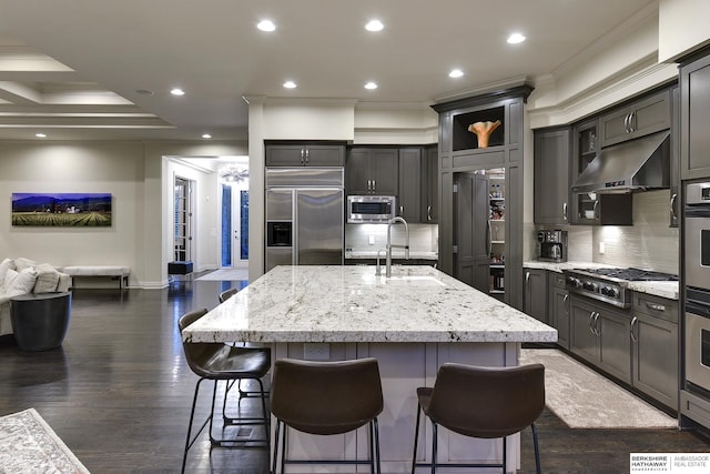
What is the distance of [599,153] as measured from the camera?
4246 mm

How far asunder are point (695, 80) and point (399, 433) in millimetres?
2804

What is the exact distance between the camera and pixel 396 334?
5.68 feet

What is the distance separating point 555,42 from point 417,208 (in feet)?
9.02

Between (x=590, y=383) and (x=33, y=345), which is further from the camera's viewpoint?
(x=33, y=345)

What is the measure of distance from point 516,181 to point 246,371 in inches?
150

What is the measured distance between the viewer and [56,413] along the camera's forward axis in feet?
10.1

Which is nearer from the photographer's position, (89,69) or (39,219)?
(89,69)

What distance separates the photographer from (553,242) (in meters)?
5.05

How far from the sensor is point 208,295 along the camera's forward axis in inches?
318

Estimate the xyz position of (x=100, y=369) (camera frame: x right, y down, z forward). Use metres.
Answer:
(-2.35, 1.22, 4.00)

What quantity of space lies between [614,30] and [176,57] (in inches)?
157

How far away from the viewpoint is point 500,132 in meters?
5.55

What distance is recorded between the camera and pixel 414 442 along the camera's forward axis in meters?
2.02

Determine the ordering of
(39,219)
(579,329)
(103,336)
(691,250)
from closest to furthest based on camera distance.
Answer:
(691,250)
(579,329)
(103,336)
(39,219)

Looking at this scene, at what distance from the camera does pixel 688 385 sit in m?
2.78

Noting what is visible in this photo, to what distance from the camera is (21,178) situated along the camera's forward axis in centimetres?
862

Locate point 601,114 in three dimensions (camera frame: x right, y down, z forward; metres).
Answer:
(2.41, -1.19, 4.25)

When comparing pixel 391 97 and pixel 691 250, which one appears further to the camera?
pixel 391 97

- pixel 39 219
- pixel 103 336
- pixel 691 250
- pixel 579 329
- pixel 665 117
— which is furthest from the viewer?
pixel 39 219

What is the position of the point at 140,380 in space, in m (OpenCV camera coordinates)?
(-1.84, 1.22, 3.72)

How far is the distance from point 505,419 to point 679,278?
6.80 feet

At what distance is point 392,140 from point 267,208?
1971mm
